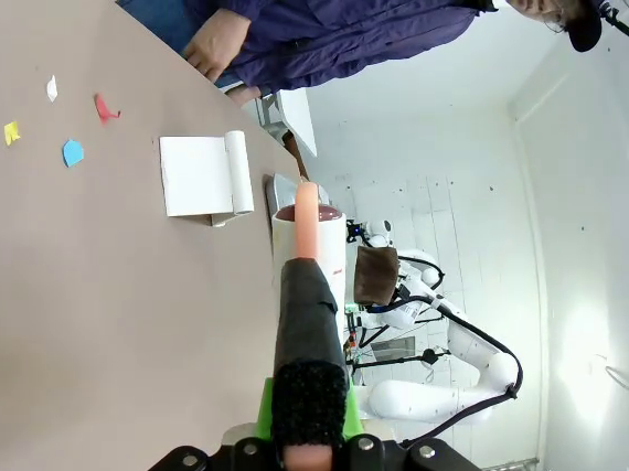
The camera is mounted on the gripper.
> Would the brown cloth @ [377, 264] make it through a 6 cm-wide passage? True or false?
false
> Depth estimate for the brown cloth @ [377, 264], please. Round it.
About 105 cm.
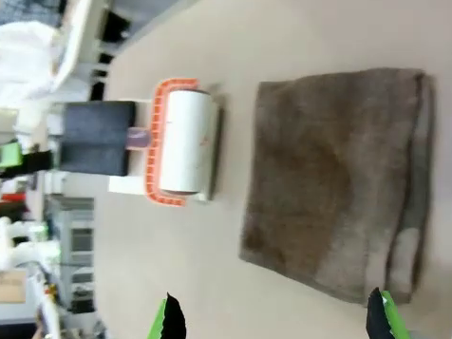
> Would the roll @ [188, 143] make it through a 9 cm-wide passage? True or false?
true
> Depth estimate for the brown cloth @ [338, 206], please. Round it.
About 24 cm.
